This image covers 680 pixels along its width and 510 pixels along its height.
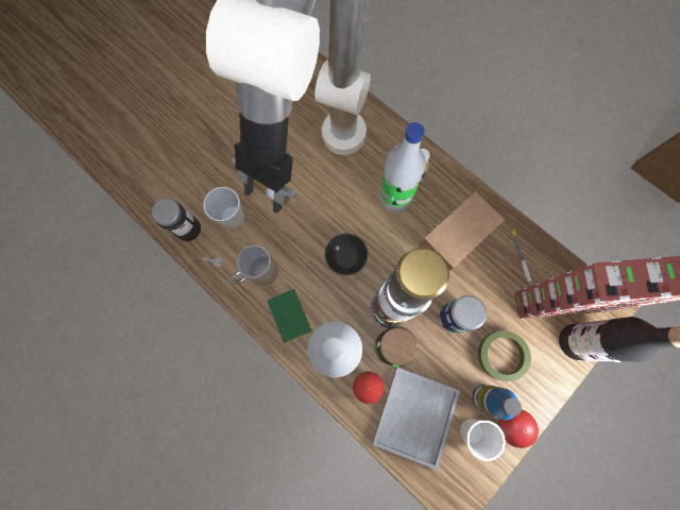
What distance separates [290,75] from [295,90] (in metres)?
0.029

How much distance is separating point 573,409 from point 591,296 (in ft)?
4.383

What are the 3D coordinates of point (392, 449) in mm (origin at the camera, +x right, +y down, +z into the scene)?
(105, 391, 840)

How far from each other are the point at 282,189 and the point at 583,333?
642 millimetres

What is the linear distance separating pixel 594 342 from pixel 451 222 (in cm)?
34.6

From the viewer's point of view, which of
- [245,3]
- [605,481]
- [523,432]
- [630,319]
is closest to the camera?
[245,3]

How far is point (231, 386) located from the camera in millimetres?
1752

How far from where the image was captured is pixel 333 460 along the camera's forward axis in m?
1.678

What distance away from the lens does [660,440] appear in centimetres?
166.9

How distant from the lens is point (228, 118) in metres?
1.034

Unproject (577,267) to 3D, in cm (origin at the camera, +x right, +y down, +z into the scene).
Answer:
(52.7, 2.7, 93.1)

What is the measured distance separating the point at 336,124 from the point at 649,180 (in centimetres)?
172.3

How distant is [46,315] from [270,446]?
1139 mm

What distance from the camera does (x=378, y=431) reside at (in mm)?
848

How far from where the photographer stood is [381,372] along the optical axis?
88.8cm

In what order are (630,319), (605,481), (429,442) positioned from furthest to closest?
1. (605,481)
2. (429,442)
3. (630,319)

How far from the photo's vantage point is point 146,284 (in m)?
1.860

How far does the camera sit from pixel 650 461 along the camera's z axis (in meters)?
1.652

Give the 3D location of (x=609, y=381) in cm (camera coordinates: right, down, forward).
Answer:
(110.8, 52.2, 172.3)

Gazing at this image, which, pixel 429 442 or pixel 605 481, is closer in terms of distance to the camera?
pixel 429 442

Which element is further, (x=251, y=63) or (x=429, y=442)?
(x=429, y=442)

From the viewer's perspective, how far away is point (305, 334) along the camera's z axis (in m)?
0.897

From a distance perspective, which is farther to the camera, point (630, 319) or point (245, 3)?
point (630, 319)
